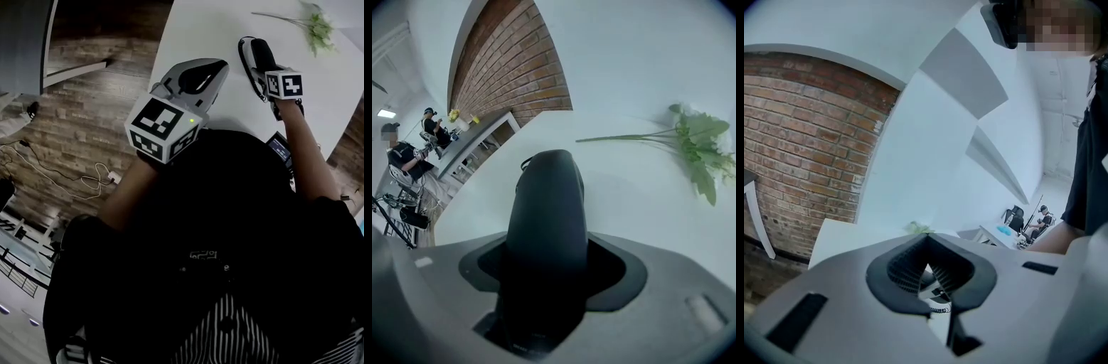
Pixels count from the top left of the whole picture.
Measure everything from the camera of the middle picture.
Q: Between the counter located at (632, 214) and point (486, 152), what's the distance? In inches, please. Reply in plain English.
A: The direct distance between the counter located at (632, 214) and point (486, 152) works out to 97.9 in.
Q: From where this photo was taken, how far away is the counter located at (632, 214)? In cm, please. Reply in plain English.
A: Looking through the camera, the counter located at (632, 214) is about 11.3 cm away.
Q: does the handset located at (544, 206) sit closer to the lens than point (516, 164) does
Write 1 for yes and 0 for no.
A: 1
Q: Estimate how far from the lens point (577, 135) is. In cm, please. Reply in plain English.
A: Point (577, 135) is at a depth of 23.2 cm.
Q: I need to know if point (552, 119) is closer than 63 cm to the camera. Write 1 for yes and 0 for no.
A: 1
